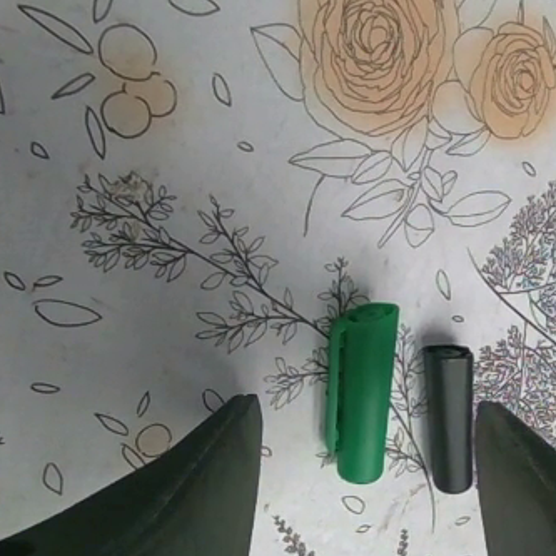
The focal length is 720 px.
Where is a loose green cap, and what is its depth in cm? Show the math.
Location: (361, 393)
Endpoints: (350, 481), (365, 305)
Size in pixels = √((365 - 350)² + (481 - 305)²) = 177 px
Actual size ≈ 4.1 cm
Depth = focal length × actual size / size in pixels = 720 × 4.1 / 177 = 16.7 cm
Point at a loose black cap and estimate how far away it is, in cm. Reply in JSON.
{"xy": [448, 418], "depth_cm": 17.9}
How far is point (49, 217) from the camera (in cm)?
11.8
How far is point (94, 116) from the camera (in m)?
0.117
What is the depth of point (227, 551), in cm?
11.3
